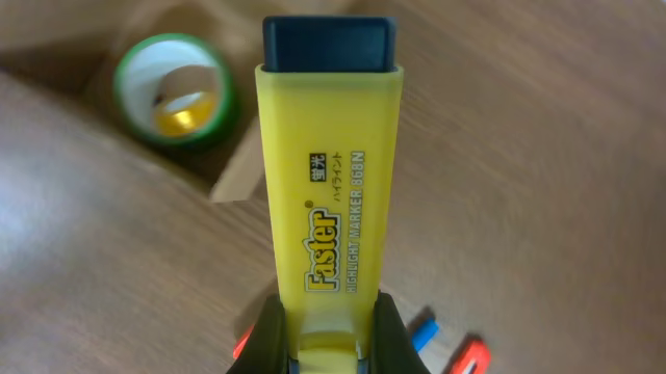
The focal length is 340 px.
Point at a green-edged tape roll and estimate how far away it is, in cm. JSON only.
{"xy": [172, 53], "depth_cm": 29.3}
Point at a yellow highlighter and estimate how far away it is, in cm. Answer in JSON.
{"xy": [329, 77], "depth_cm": 5.5}
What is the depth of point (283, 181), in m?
0.063
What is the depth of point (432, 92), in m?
0.329
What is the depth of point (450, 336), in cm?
32.4
